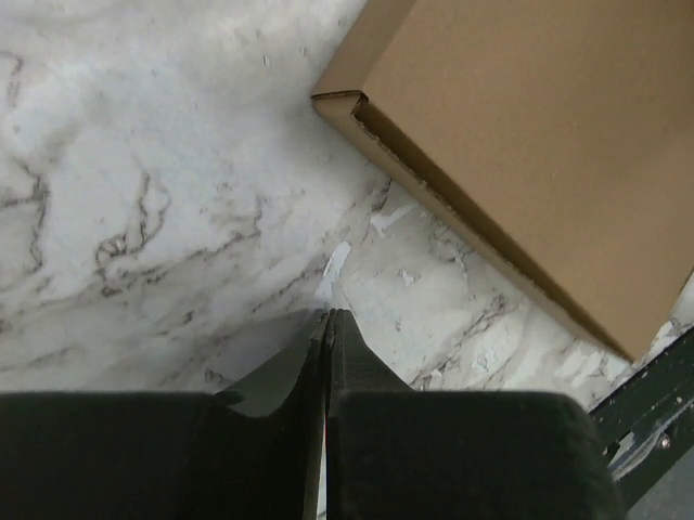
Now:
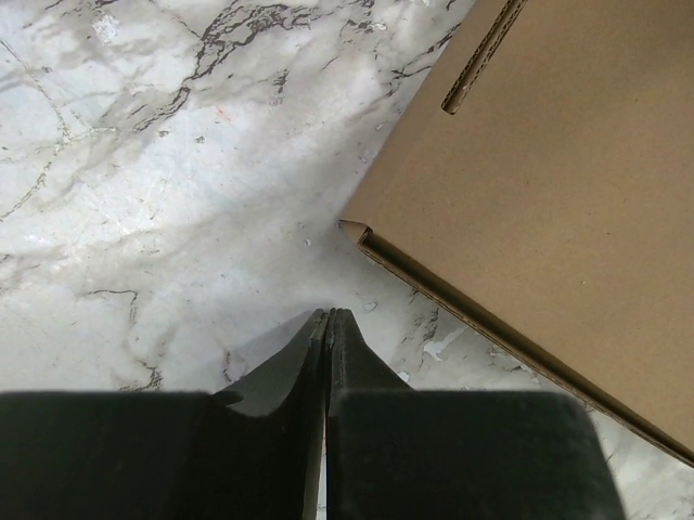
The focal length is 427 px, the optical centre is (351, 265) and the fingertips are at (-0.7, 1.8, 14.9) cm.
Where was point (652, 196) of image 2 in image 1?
[613, 89]
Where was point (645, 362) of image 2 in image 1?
[591, 255]
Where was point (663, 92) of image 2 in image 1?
out of view
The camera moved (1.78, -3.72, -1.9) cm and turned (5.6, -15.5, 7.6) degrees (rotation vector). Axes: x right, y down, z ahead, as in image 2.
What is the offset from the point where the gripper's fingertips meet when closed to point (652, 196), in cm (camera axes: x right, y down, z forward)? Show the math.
In image 1: (613, 89)
Lens distortion: small
Corrected for the turn = (613, 89) rotated by (-5.6, 15.5, -7.6) degrees = (760, 55)
Parallax in y = 55 - 196 = -141 px
Pixels from centre = 55 - 265 = -210 px
Depth = (focal length * move down - pixels from centre * move ahead) / parallax = (427 * (-3.72) - (-210) * (-1.9)) / (-141) = (-1588.44 - 399) / (-141) = -1987.44 / (-141) = 14.1 cm
Right of the camera ≈ 10.1 cm
Down from the camera ≈ -2.3 cm
From the fingertips = (right, down, depth) - fingertips = (10.1, -2.3, 14.1) - (-0.7, 1.8, 14.9) = (10.8, -4.1, -0.8) cm
Between the fingers? no
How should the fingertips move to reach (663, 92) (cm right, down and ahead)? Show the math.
In image 1: out of view, so can't triangulate
Depth ≈ 13.6 cm
Right of the camera ≈ 10.1 cm
Down from the camera ≈ -5.6 cm
From the fingertips = (right, down, depth) - fingertips = (10.1, -5.6, 13.6) - (-0.7, 1.8, 14.9) = (10.8, -7.4, -1.3) cm
Between the fingers? no
